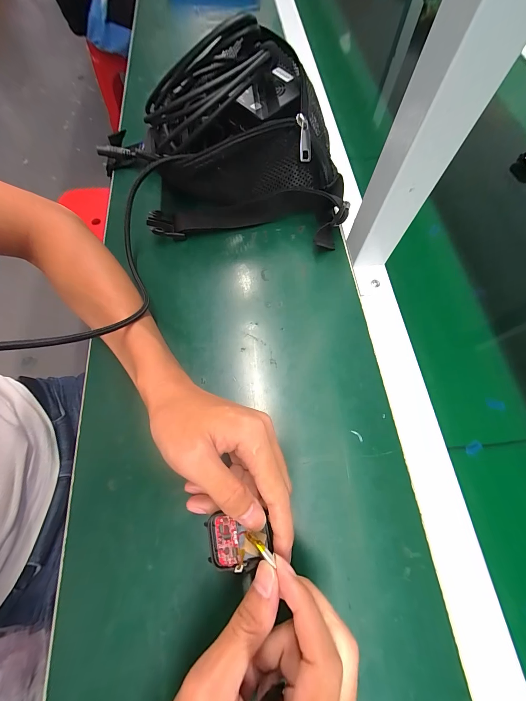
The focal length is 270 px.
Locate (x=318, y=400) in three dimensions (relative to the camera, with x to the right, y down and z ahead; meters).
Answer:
(0.054, 0.050, 0.265)

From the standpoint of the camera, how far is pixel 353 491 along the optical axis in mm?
235

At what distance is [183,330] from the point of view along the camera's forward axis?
0.954ft

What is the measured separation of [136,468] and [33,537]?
24.5 cm

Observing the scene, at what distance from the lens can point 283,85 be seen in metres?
0.286

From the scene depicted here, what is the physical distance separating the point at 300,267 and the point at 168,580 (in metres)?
0.325

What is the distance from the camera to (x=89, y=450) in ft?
0.832

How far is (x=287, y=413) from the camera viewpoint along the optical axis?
262mm

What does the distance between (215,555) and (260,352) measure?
17.4 centimetres

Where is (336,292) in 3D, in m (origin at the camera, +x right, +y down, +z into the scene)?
(0.086, -0.068, 0.315)

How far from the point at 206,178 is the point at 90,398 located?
26.7 centimetres

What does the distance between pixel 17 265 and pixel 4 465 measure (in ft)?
1.083

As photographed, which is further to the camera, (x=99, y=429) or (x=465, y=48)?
(x=99, y=429)

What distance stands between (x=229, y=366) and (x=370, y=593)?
0.220 meters

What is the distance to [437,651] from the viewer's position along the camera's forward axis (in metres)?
0.197

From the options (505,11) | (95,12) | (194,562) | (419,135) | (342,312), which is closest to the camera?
(505,11)

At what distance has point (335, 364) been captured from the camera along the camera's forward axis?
0.279 metres

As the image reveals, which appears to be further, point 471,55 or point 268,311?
point 268,311

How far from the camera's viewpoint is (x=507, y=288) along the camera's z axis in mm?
553

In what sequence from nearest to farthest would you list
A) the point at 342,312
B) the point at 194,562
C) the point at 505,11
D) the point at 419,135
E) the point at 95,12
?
the point at 505,11, the point at 419,135, the point at 194,562, the point at 342,312, the point at 95,12

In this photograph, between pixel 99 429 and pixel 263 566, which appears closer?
pixel 263 566

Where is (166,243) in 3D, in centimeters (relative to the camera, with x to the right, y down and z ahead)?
(-12.1, -13.4, 33.7)

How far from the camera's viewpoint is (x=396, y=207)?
248 mm
